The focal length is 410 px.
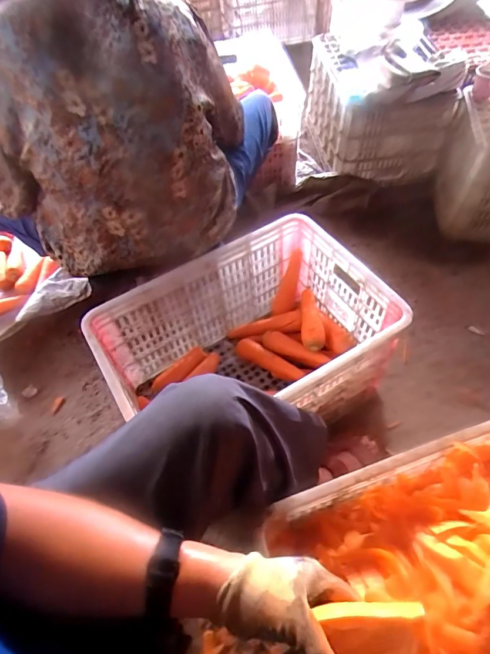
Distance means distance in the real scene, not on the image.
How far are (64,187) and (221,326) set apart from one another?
0.486m

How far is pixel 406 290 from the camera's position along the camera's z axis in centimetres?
111.7

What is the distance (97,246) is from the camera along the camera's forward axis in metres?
0.790

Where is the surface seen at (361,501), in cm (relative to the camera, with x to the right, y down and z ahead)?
(17.7, 26.5, 62.4)

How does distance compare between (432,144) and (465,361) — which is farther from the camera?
(432,144)

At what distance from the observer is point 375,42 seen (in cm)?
133.3

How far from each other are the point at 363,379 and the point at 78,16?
793 mm

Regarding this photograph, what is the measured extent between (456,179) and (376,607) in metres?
1.209

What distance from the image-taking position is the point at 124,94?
64.4 centimetres

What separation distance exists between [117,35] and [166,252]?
1.193 ft

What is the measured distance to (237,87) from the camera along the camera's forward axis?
140.4 cm

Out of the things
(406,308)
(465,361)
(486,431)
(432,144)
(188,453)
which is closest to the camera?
(188,453)

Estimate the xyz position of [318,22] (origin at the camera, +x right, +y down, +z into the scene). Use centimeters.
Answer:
(34.0, -140.3, 190.3)

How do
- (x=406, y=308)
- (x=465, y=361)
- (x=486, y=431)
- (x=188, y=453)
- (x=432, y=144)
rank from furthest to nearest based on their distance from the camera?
(x=432, y=144) → (x=465, y=361) → (x=406, y=308) → (x=486, y=431) → (x=188, y=453)

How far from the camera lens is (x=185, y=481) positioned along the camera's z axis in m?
0.487

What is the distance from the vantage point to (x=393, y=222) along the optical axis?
126.2cm

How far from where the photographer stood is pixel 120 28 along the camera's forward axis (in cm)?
63.3

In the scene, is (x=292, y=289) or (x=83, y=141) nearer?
(x=83, y=141)

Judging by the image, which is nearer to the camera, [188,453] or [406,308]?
[188,453]

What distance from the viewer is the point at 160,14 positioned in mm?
635

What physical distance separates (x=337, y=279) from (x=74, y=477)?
2.117ft

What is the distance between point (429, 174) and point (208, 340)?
0.927m

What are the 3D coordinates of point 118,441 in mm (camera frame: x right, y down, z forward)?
(-139, 125, 452)
